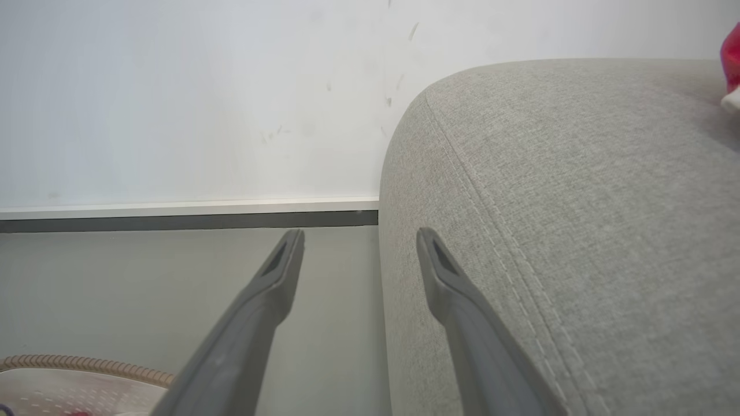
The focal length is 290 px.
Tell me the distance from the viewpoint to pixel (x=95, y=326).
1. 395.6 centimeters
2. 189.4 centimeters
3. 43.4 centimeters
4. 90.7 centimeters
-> 3
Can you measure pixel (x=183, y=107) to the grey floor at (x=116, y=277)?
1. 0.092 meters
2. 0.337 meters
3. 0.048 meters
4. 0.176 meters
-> 2
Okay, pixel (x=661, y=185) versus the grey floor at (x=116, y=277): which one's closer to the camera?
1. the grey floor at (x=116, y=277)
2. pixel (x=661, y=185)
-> 2
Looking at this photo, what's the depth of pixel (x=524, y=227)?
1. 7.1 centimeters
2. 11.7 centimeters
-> 2
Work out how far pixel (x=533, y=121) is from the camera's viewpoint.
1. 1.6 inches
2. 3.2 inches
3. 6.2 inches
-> 3
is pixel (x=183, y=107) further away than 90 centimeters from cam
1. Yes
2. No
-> 2
